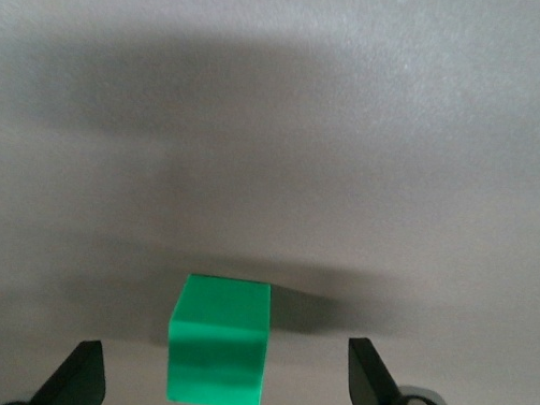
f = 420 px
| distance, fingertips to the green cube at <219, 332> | 0.8 inches. |
